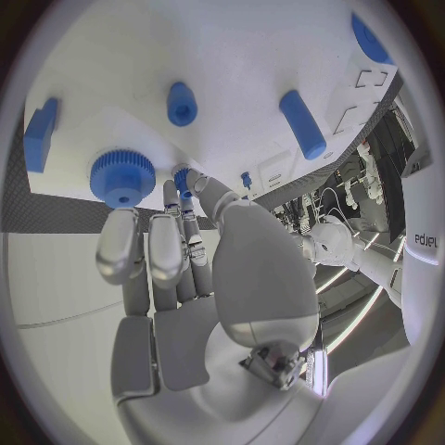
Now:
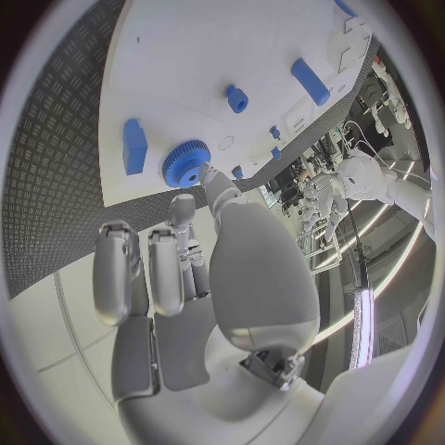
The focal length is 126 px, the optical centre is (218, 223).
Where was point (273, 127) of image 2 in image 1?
[246, 173]
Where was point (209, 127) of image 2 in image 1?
[156, 142]
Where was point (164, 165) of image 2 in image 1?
[92, 168]
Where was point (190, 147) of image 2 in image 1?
[126, 159]
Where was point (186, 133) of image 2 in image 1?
[122, 138]
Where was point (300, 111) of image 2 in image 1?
[280, 165]
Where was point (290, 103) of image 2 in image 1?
[270, 151]
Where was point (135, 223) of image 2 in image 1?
[71, 222]
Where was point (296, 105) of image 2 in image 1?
[276, 156]
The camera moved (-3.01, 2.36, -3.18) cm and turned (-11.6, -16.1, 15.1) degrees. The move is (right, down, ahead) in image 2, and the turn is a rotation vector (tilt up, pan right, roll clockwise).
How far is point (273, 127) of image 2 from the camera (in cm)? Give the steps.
In image 1: (246, 173)
Lens distortion: too large to triangulate
Depth by eye ≈ 18.1 cm
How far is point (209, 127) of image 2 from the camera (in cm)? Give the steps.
In image 1: (156, 142)
Lens distortion: too large to triangulate
Depth by eye ≈ 11.7 cm
